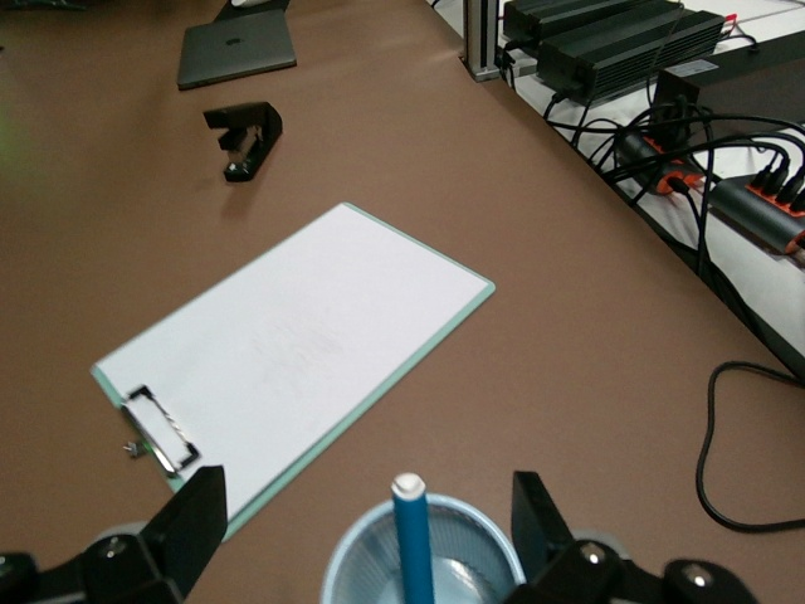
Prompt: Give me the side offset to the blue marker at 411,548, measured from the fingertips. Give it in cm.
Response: About 1.4 cm to the right, I think.

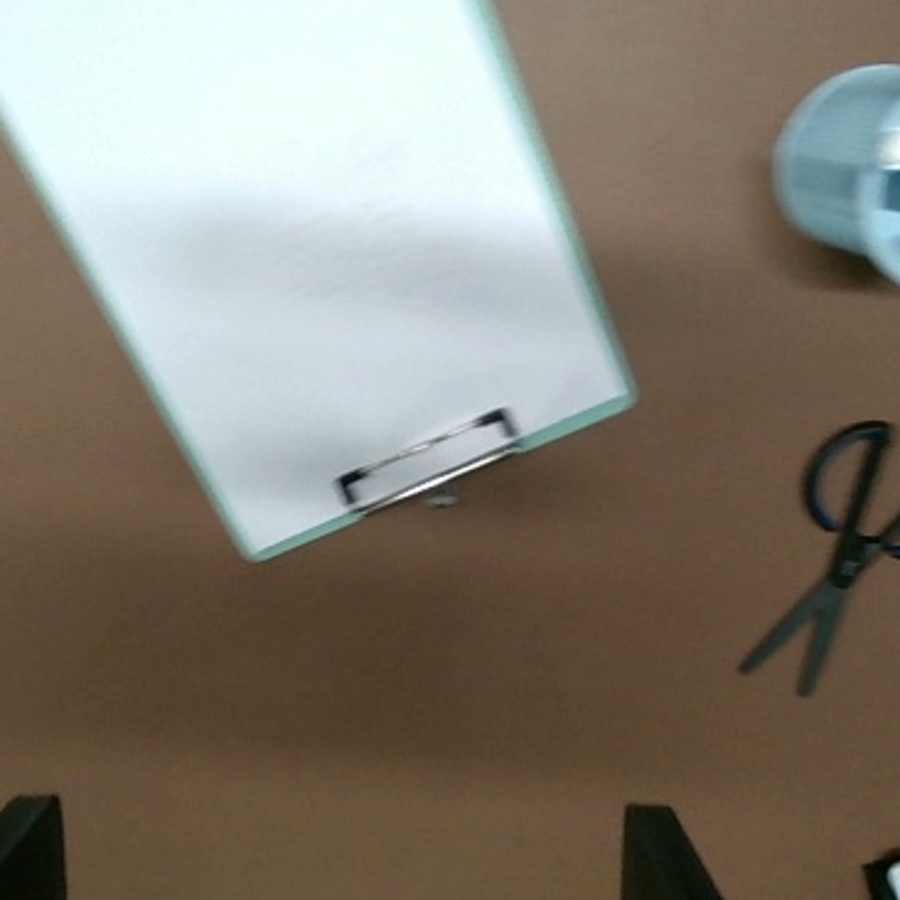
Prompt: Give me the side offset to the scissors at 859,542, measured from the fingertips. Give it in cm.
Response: About 25.4 cm to the right, I think.

